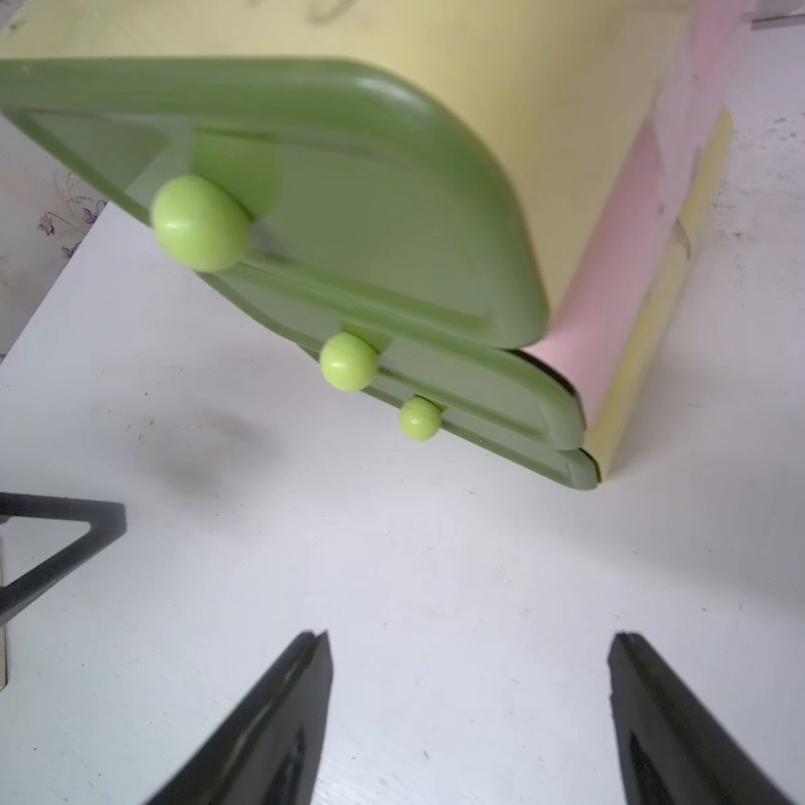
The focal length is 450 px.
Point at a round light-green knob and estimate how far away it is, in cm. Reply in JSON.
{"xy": [197, 216], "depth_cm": 11.9}
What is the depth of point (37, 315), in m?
0.529
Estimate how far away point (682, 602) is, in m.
0.216
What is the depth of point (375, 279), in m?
0.123
